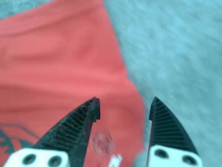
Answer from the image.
The depth of the red shirt at (55, 69) is 15.5 centimeters.
Of pixel (108, 104) and pixel (179, 30), the camera is closer to pixel (179, 30).
Of the two, pixel (168, 144) and pixel (90, 20), the one nearest the camera is pixel (168, 144).
Pixel (47, 141) has a depth from the camera of 8.5 centimeters.
The distance between the lens and pixel (85, 116) is 11.0 centimeters.
